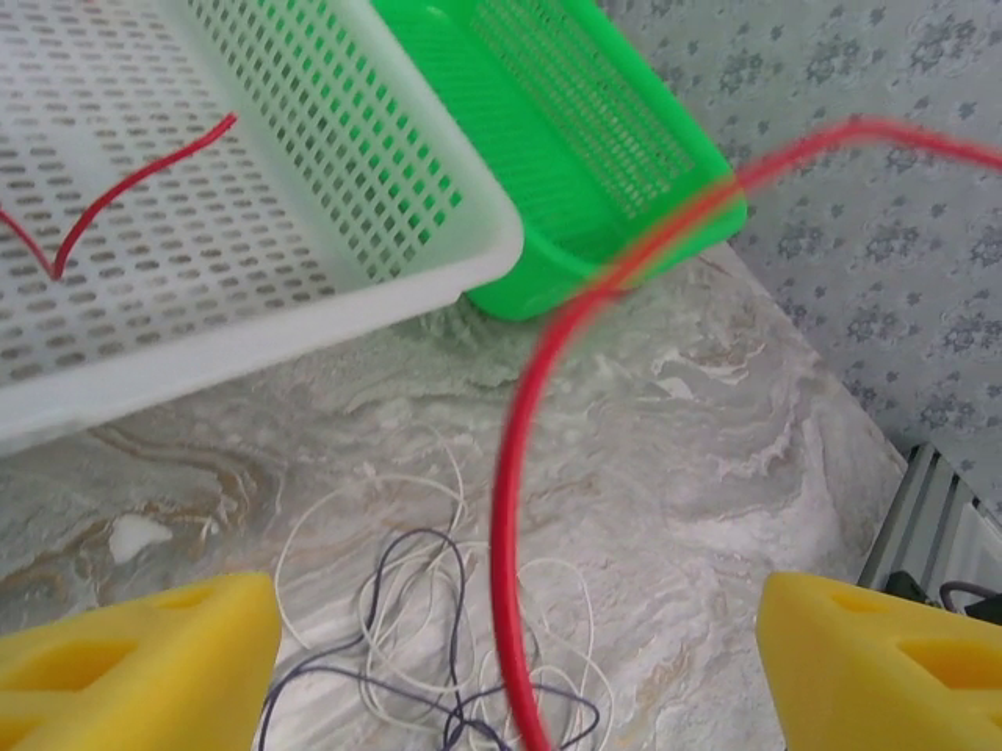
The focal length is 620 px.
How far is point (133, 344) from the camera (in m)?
0.275
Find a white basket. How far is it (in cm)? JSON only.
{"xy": [346, 212], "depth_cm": 34.7}
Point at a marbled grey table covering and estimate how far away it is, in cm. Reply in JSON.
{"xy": [705, 460], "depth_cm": 44.5}
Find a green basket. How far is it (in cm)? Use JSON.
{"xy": [583, 133], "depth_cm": 52.8}
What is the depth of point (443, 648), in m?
0.284
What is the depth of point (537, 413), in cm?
38.5
